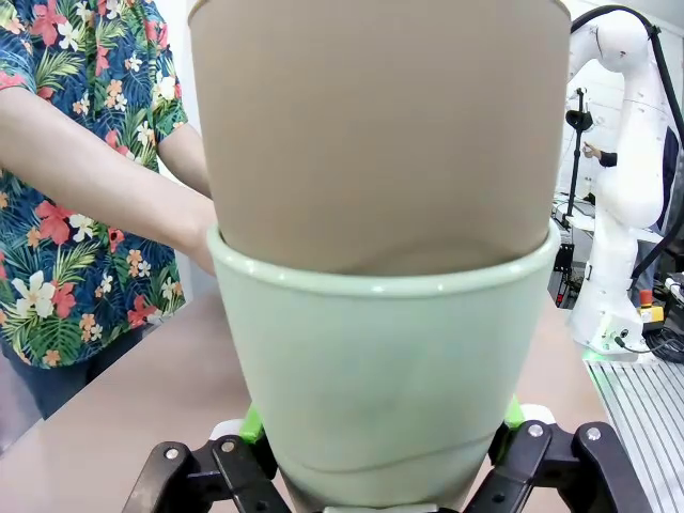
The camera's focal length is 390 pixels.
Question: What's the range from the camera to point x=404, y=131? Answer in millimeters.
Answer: Around 51 mm.

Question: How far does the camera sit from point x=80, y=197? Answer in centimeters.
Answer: Around 30.1 cm.

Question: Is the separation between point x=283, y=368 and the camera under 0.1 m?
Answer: Yes.

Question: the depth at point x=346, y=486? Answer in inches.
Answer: Around 3.3 in.

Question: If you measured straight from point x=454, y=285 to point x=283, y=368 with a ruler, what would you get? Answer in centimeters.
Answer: Around 3.5 cm.

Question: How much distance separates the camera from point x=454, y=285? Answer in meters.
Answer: Around 0.058 m.

